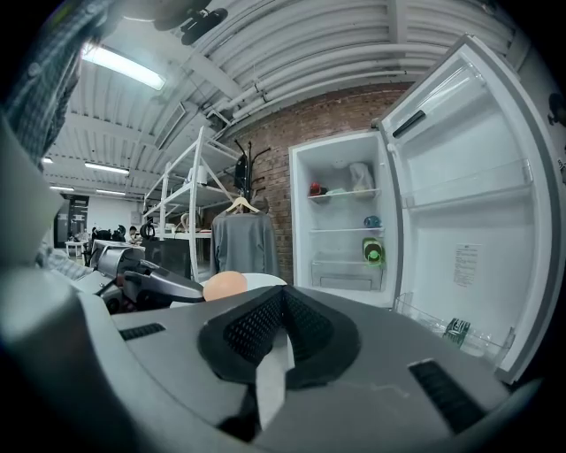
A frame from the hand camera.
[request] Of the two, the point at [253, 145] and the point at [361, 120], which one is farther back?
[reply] the point at [253, 145]
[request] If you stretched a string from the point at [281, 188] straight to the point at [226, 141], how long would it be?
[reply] roughly 1.39 metres
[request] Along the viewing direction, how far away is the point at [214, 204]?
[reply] roughly 1.84 metres
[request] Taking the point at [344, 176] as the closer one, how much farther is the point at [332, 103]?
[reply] roughly 0.20 metres
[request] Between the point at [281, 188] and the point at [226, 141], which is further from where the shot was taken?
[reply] the point at [226, 141]
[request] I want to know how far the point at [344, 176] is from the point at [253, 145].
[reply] roughly 1.27 metres
